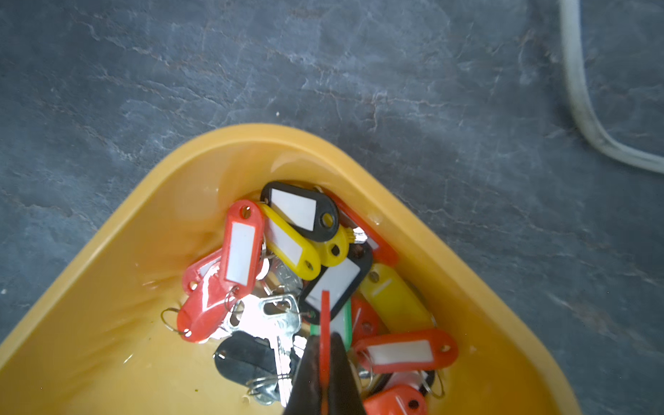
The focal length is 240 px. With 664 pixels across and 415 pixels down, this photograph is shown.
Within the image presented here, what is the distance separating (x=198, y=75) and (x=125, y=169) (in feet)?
0.237

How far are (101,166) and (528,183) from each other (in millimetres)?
256

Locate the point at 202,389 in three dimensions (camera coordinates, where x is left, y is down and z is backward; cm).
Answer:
(7.5, 9.7, -13.8)

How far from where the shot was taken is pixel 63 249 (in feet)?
0.480

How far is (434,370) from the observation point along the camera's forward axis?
0.413 ft

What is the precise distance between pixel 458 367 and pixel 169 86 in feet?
0.716

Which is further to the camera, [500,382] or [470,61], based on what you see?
[470,61]

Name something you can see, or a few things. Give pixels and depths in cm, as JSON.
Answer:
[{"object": "keys", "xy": [295, 283], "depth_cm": 13.3}, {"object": "red key tag", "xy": [324, 317], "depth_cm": 8.7}, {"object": "storage box", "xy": [246, 133], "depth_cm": 7.7}]

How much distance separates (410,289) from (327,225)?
0.174 ft

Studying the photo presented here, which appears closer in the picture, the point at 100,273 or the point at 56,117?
the point at 100,273

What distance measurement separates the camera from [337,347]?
85 mm

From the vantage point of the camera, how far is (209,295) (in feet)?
0.423

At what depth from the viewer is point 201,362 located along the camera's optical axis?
138 millimetres

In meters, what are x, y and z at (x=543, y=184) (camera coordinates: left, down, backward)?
(-0.117, -0.012, -0.137)

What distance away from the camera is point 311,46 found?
0.146 m

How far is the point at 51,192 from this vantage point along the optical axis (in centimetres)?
14.8

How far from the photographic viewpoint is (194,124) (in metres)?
0.147
